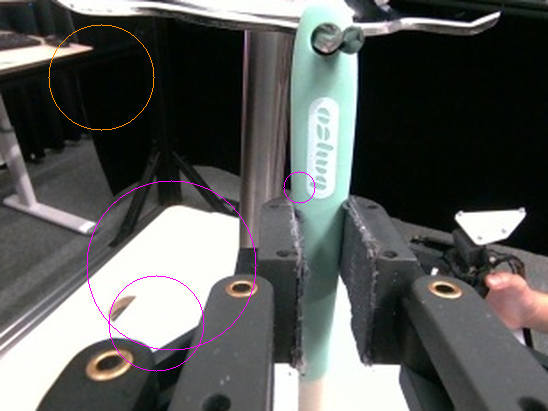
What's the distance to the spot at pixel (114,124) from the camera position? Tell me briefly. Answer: I'd estimate 171.8 cm.
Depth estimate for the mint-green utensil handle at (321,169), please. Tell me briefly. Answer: I'd say 9.7 cm.
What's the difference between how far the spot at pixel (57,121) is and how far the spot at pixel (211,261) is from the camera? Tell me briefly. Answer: Looks like 197.8 cm.
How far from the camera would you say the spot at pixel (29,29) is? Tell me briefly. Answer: About 203.1 cm.
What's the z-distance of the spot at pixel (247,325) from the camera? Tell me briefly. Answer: Depth: 6.1 cm.
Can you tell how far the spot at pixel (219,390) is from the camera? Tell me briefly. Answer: 4.8 cm, roughly.
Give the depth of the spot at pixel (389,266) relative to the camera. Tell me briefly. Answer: It's 7.5 cm away.
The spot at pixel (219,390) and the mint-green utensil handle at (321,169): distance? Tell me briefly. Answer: Looks like 6.2 cm.
